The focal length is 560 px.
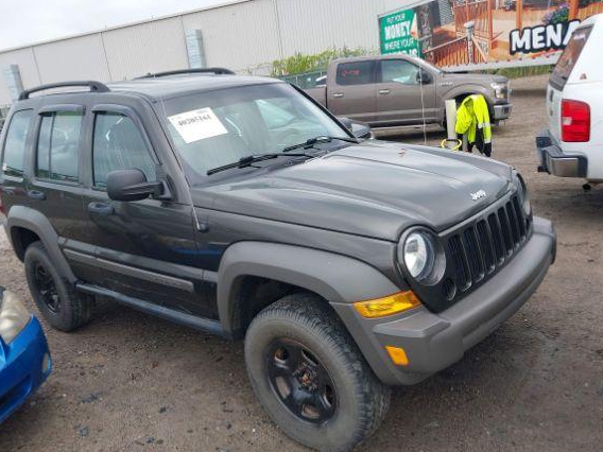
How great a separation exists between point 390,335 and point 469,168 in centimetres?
135

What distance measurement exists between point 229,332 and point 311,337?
2.19ft

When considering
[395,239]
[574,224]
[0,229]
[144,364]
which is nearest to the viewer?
[395,239]

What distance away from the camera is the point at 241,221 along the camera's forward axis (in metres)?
2.91

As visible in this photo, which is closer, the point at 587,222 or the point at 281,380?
the point at 281,380

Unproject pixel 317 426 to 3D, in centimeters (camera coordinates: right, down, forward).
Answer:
(8, 103, 288)

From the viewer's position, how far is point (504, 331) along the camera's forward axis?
12.6 feet

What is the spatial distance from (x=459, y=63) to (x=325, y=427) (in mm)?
17544

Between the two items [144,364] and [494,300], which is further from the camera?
[144,364]

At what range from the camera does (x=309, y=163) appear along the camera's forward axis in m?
3.40

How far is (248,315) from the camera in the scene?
318 cm

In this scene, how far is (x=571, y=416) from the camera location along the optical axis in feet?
9.70

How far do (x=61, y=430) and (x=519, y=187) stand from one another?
3176 millimetres

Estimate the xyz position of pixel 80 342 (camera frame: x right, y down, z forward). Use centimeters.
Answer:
(-182, 96, 460)

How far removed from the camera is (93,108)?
379 centimetres

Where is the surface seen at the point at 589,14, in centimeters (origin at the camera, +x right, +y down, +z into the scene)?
(726, -533, 1436)

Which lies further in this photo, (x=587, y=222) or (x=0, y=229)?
(x=0, y=229)

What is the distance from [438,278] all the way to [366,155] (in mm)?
1222

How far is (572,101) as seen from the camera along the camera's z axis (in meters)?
5.22

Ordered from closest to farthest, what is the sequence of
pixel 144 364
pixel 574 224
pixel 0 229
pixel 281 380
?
pixel 281 380, pixel 144 364, pixel 574 224, pixel 0 229

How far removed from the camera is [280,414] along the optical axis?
3.03m

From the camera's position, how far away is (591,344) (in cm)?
359

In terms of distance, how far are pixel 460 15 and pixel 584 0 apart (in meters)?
4.13
